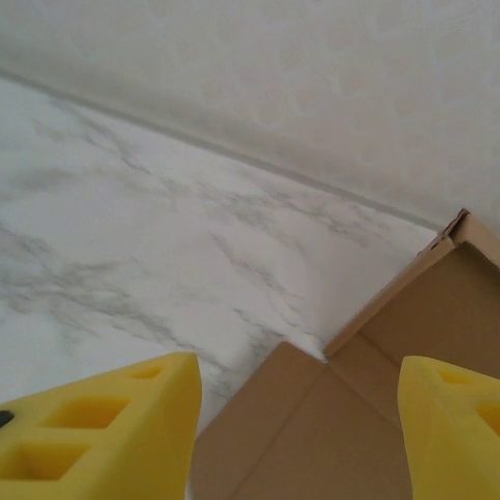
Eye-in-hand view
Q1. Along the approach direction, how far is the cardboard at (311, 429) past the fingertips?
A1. In the gripper's forward direction, the gap from the tips to the cardboard at (311, 429) measures 0.137 meters.

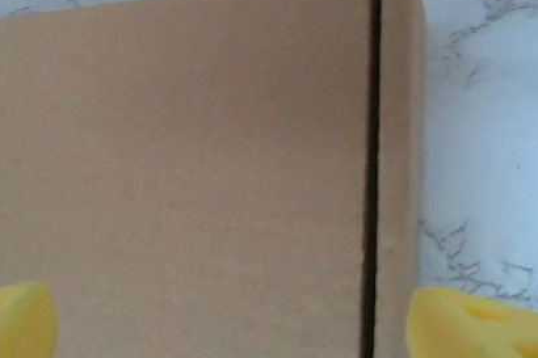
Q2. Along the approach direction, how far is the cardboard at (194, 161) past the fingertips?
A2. In the gripper's forward direction, the gap from the tips to the cardboard at (194, 161) measures 0.074 meters.

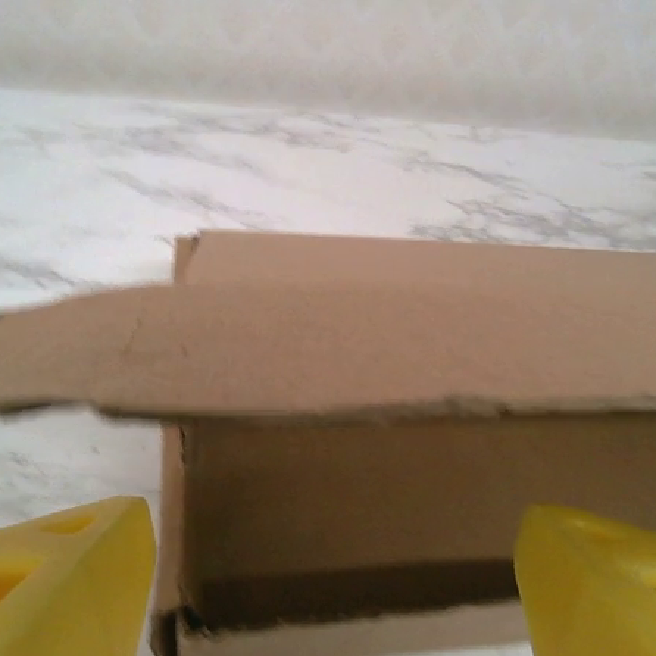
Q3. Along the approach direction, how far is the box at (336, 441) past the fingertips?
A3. In the gripper's forward direction, the gap from the tips to the box at (336, 441) measures 0.120 meters.

